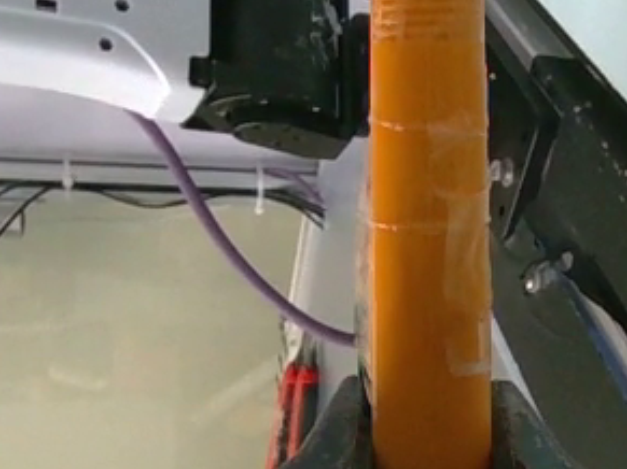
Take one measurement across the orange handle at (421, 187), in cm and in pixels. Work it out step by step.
Actual size ≈ 1.3 cm
Opposite edges: (369, 187), (488, 187)
Size in the image = 488 - 369 = 119 px
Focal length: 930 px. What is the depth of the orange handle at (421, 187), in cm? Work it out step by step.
Distance from the camera = focal length * actual size / size in the image = 930 * 1.3 / 119 = 10.2 cm
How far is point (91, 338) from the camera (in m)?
1.10
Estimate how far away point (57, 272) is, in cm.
101.1
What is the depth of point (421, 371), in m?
0.10
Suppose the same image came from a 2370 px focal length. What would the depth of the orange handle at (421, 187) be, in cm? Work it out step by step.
Distance from the camera = focal length * actual size / size in the image = 2370 * 1.3 / 119 = 25.9 cm
